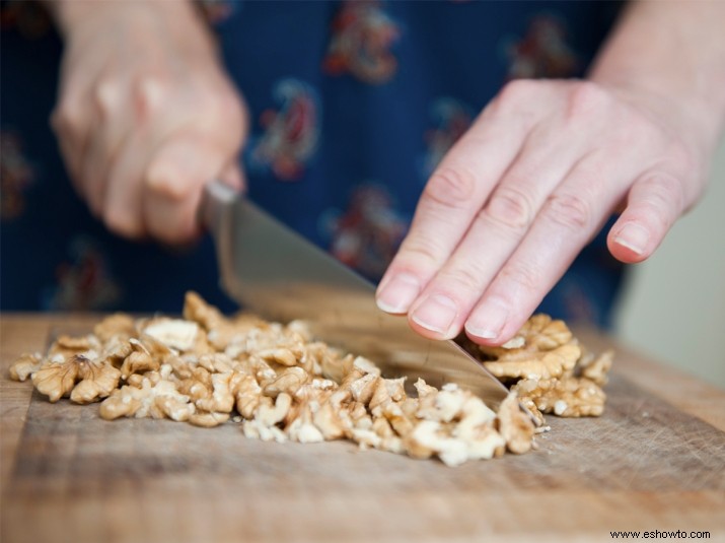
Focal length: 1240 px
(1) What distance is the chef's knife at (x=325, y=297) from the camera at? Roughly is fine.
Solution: about 52cm
